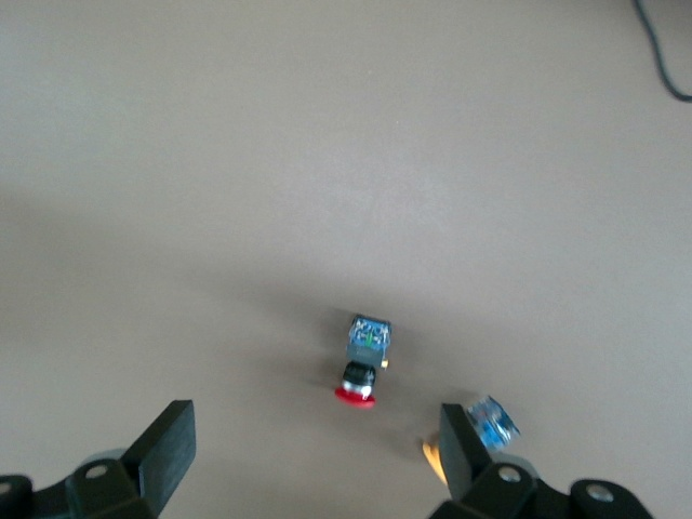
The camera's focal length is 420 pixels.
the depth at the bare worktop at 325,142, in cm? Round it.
39 cm.
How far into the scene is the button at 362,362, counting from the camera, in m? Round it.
Around 0.36 m.
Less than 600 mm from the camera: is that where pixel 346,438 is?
Yes
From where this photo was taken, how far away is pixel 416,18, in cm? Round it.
Pixel 416,18 sits about 38 cm away.
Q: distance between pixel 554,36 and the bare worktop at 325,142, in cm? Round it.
approx 23 cm
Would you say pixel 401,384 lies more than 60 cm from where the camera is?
No
